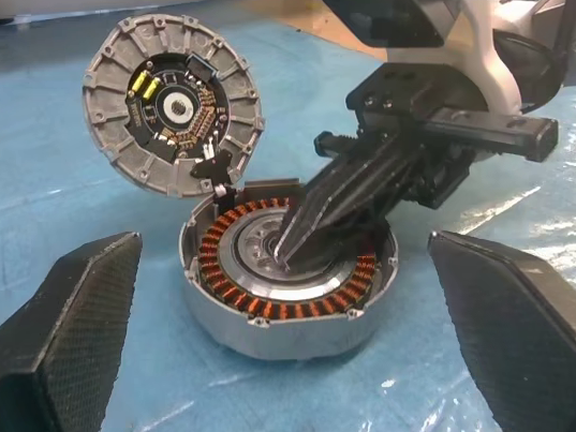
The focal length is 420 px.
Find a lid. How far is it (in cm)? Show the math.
Pixel: (171, 94)
Edge pixels: (97, 54), (249, 158)
Span in the image = √((249 - 97)² + (158 - 54)²) = 184 px
Actual span ≈ 8.7 cm
Depth = focal length · actual span / span in the image = 420 · 8.7 / 184 = 19.9 cm
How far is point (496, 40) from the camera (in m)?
0.181
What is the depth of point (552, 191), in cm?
27.5
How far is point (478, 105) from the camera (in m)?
0.171
